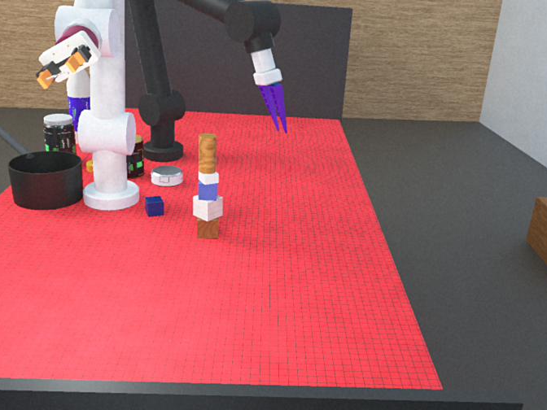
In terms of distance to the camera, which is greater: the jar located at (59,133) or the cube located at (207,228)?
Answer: the jar
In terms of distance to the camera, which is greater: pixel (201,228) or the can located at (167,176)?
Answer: the can located at (167,176)
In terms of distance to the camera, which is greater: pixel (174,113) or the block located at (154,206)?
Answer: pixel (174,113)
